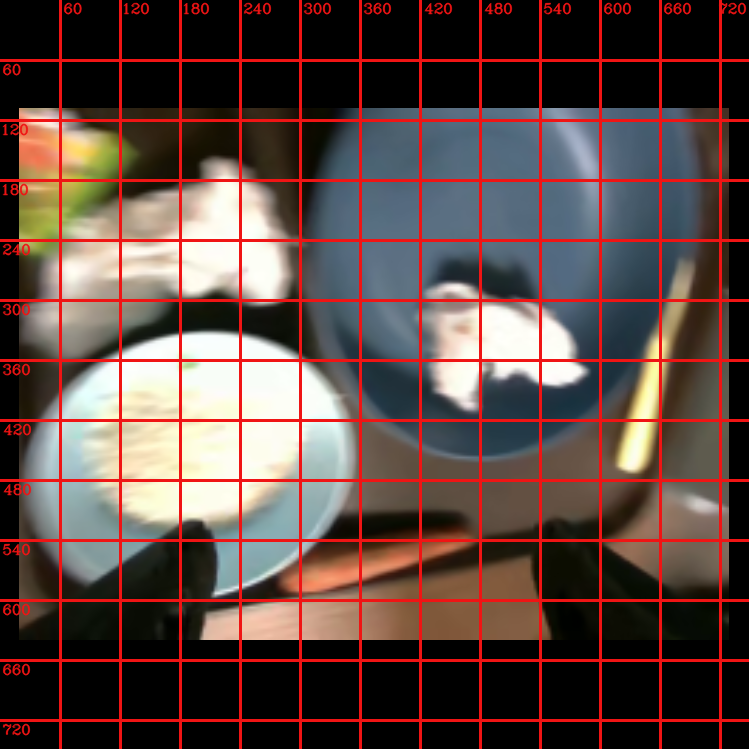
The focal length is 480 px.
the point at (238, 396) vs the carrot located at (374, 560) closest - the point at (238, 396)
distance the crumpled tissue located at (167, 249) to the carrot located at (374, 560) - 196 millimeters
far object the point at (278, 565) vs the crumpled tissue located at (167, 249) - the point at (278, 565)
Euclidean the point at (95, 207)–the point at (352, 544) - 208 millimeters
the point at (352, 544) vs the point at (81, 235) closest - the point at (81, 235)
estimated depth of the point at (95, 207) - 189 millimeters
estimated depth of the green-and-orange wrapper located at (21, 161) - 165 millimeters
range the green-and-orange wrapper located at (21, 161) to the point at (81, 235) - 29 millimeters
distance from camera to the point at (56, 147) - 172 millimeters
